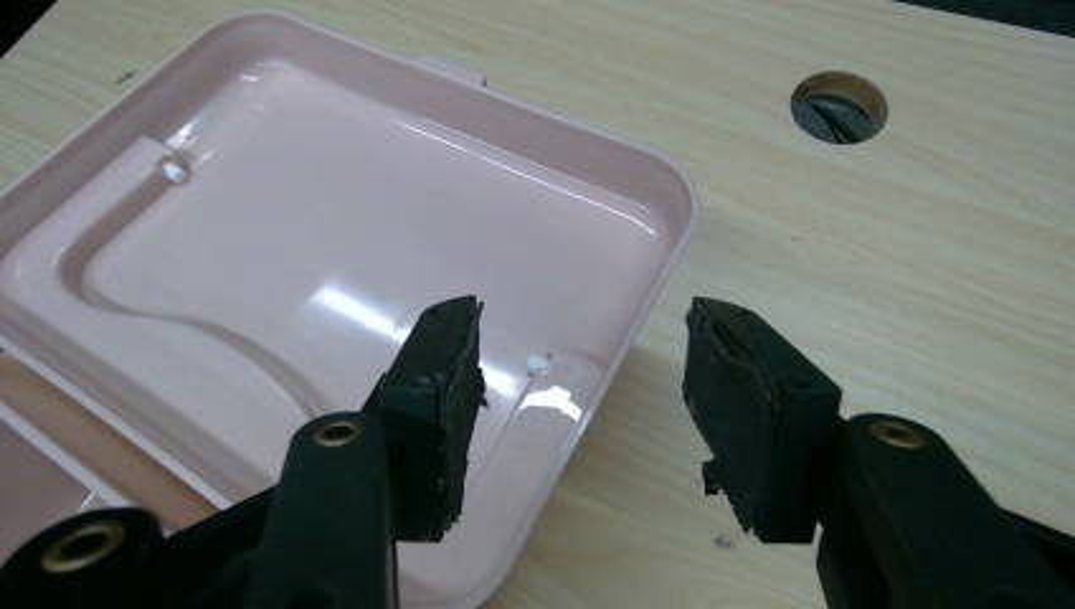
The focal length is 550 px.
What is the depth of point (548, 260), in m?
0.193
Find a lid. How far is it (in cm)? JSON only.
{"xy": [310, 186], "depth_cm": 21.6}
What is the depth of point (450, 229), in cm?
20.3
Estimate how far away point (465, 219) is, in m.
0.204
